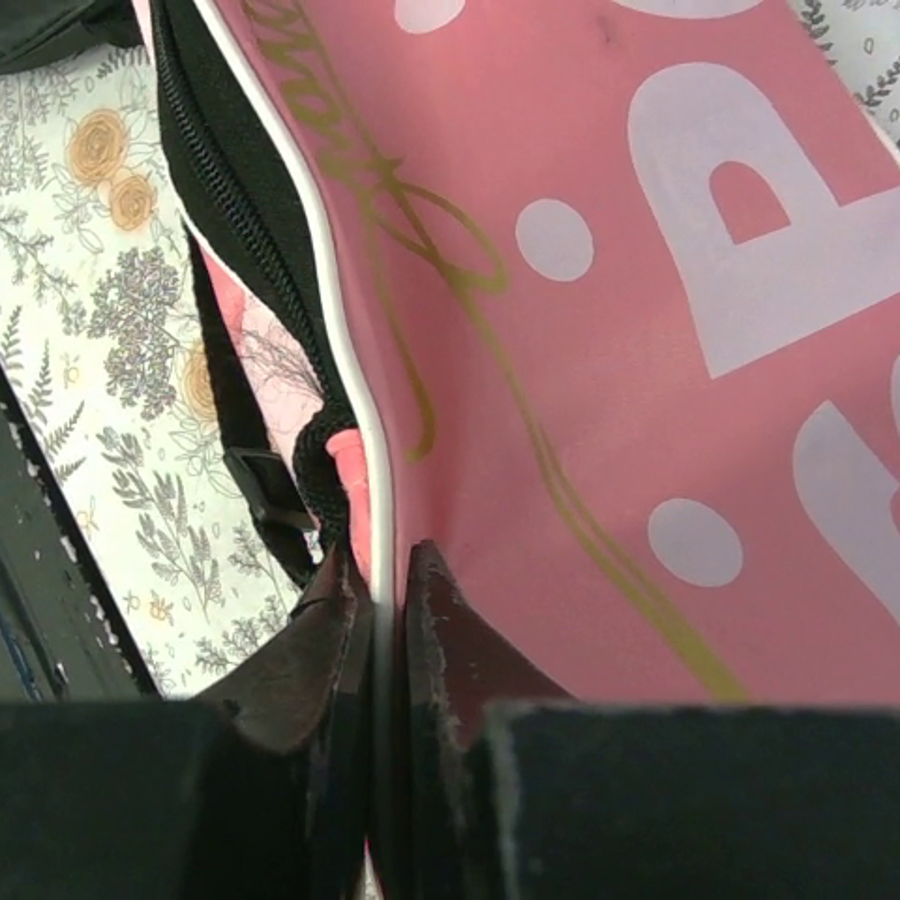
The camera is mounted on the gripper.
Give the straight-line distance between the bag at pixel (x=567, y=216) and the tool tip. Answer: roughly 8.2 cm
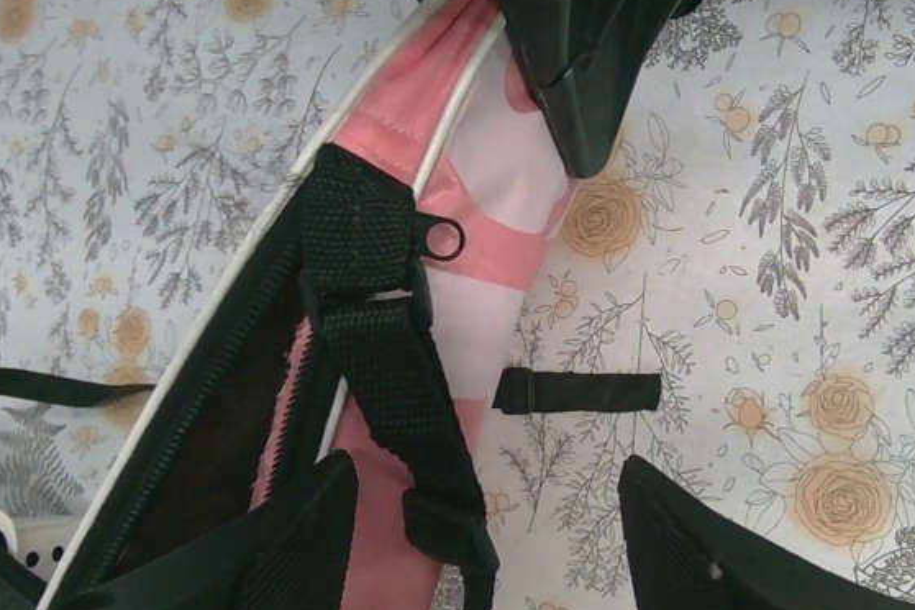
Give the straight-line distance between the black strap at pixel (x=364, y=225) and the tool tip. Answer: roughly 5.5 cm
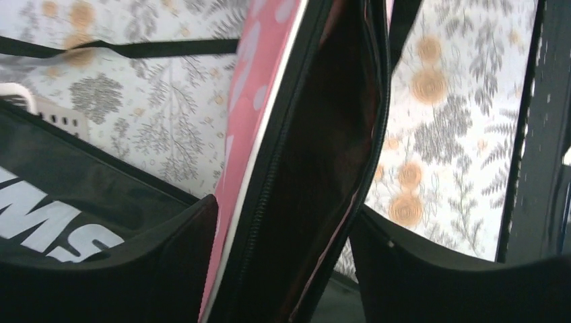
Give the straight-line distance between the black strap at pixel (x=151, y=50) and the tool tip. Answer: roughly 28.8 cm
